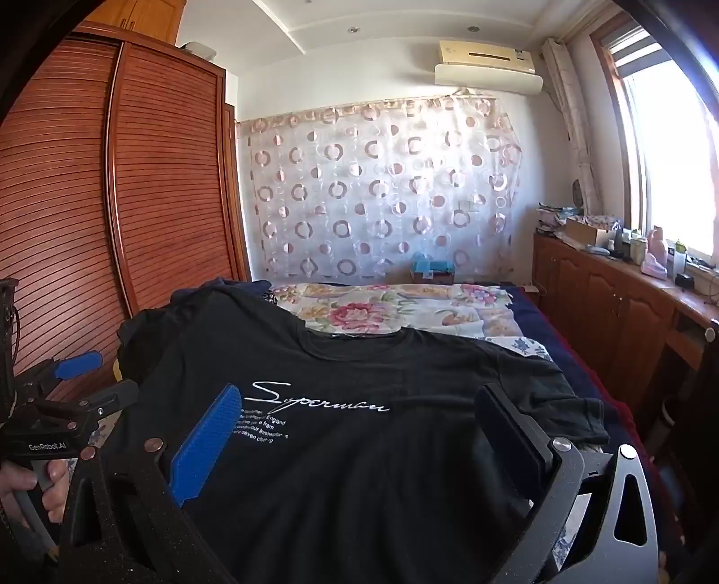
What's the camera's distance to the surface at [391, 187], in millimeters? approximately 1865 millimeters
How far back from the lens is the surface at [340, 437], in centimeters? approximately 27.0 centimeters
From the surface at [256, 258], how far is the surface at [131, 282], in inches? approximately 61.8 inches
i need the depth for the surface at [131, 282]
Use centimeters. approximately 70.3 centimeters
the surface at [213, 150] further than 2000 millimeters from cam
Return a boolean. false
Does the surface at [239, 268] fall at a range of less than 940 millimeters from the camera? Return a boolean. false
